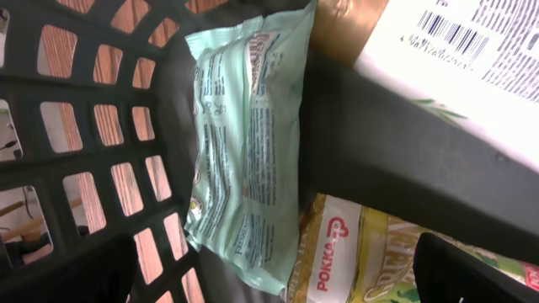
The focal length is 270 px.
Estimate the offset from the camera to the green packet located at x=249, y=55 in centimetres, expressed along x right, y down, z forward.
(-0.9, -4.3, 12.0)
Give the barcode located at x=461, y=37's location relative to the fingertip point as (x, y, z) in centimetres; axes follow the camera with x right, y down, z forward.
(7.2, -7.7, 0.6)
